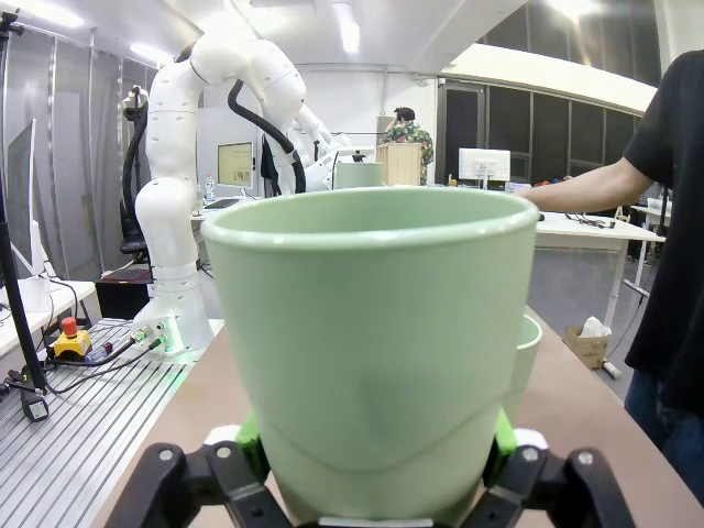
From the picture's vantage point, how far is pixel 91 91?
343.9cm

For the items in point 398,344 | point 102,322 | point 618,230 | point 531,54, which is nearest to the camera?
point 398,344

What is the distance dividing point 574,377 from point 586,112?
239.93 inches

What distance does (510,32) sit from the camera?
450.0cm

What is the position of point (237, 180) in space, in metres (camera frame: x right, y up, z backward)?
(-1.089, 0.925, -3.570)

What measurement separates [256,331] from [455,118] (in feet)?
19.276

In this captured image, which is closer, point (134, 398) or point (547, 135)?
point (134, 398)

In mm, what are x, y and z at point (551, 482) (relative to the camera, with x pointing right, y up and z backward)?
(54, -55, -85)

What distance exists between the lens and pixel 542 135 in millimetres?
5121

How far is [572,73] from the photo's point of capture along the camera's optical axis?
15.083ft

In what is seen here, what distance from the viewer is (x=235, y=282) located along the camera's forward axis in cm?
7.2

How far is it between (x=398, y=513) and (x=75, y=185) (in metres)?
4.509

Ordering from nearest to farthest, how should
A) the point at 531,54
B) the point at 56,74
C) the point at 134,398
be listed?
the point at 134,398 < the point at 56,74 < the point at 531,54

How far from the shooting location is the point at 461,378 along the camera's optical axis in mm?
74

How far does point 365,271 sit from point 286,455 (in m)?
0.054

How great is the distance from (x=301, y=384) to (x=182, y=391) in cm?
48.7

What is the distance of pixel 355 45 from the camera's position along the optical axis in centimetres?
416.5

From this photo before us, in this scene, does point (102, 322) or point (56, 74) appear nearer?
point (102, 322)

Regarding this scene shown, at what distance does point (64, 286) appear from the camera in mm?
938

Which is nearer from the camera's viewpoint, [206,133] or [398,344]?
[398,344]

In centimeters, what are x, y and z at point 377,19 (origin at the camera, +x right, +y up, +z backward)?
(26.5, 255.7, -329.6)

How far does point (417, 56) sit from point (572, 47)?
249.2cm

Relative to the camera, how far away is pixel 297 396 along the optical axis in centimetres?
7.6
